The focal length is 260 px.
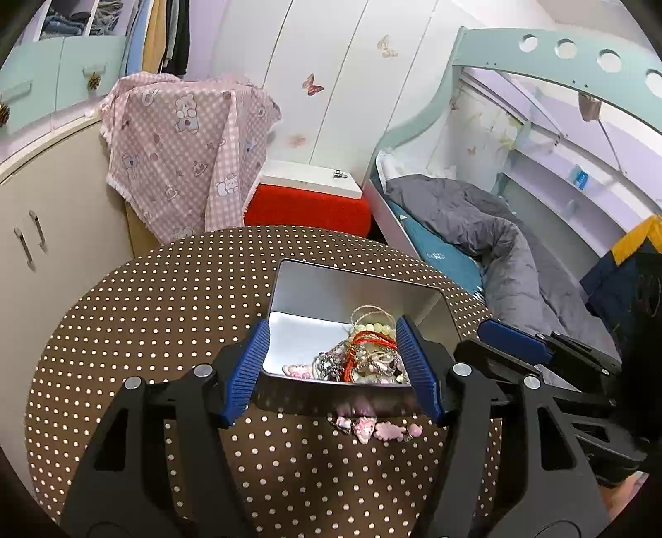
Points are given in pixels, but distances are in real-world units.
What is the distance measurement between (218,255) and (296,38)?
1.368 metres

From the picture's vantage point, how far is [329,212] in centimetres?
133.3

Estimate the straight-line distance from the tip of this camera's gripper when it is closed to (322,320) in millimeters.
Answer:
101

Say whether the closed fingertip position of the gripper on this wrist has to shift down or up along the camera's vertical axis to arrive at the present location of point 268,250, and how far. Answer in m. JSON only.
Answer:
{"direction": "up", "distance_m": 0.042}

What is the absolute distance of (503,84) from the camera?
46.26 inches

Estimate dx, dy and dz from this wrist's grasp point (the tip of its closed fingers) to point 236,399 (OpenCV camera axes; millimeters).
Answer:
(-31, 12, -61)

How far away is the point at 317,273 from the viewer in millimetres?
191

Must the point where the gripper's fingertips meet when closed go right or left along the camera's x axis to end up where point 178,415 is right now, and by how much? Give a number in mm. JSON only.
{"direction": "left", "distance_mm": 42}

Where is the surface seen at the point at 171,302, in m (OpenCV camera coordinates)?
(-0.143, 0.041, 0.193)

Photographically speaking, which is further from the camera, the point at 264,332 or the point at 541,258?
the point at 541,258

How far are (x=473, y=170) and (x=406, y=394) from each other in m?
1.951

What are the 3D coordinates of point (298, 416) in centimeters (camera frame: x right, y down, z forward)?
(-2.4, 11.4, 15.6)

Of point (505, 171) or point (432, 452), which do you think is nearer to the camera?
point (432, 452)

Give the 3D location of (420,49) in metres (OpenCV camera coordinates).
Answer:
(0.518, -1.217, 1.081)

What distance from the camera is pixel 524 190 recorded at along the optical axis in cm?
149.5

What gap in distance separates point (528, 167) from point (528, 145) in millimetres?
198

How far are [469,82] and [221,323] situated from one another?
1.829 meters

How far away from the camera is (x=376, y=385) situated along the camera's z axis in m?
0.125

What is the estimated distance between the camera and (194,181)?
71.3 cm

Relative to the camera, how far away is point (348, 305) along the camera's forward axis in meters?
0.216

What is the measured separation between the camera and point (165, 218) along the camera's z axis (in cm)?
76.0

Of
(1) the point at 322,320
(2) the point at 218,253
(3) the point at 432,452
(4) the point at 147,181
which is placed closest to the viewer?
(3) the point at 432,452

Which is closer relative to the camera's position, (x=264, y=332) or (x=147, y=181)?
(x=264, y=332)

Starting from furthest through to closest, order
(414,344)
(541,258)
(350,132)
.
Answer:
(350,132), (541,258), (414,344)

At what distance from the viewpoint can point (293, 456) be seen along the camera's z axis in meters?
0.131

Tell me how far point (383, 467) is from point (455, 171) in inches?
73.37

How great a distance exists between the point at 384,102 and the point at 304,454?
5.237 feet
